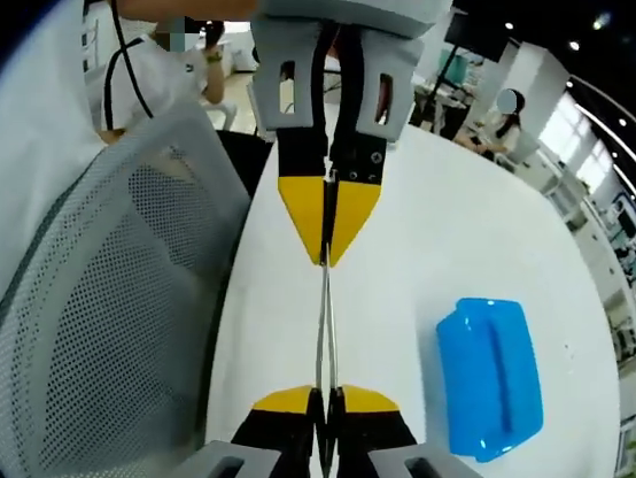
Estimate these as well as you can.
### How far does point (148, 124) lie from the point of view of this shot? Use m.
0.16 m.

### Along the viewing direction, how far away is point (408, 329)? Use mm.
233 mm.

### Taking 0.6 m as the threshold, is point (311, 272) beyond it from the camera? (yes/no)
No.

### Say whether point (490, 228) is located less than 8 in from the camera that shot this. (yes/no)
No.

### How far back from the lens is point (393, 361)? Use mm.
208 mm.

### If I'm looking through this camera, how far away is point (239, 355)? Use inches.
7 in.

